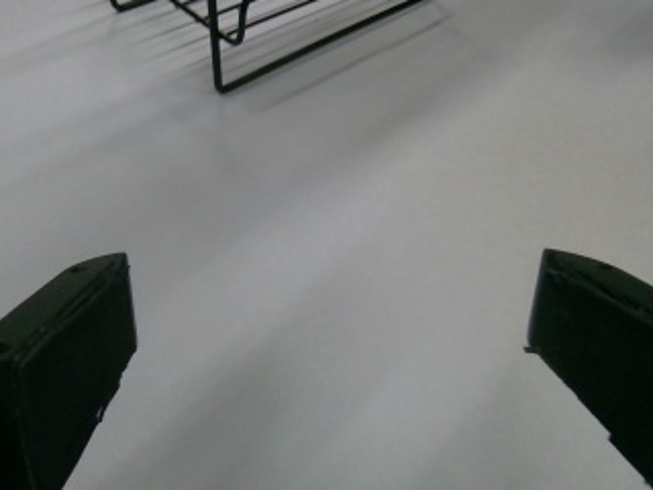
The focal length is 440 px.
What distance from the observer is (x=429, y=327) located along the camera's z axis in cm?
17.5

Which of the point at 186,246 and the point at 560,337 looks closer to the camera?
the point at 560,337

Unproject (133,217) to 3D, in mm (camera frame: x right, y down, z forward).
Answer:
(-83, -12, 184)

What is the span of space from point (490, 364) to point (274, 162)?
0.129 m

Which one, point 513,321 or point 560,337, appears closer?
point 560,337

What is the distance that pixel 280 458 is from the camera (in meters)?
0.140

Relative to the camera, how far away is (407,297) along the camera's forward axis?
18.2cm

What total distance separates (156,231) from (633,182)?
0.240 m

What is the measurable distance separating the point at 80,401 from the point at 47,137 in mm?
180

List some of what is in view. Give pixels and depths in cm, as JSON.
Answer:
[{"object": "rack", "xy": [262, 31], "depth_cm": 28.0}]

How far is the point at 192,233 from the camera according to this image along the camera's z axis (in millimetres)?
183

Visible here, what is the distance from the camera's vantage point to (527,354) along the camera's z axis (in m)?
0.175

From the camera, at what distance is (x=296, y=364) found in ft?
0.520

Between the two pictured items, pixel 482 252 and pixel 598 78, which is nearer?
pixel 482 252

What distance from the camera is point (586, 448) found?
158mm

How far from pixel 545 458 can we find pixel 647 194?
15.7 centimetres

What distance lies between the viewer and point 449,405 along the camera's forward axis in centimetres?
15.9

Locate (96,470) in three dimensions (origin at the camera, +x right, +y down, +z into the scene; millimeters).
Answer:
(-70, 69, 129)
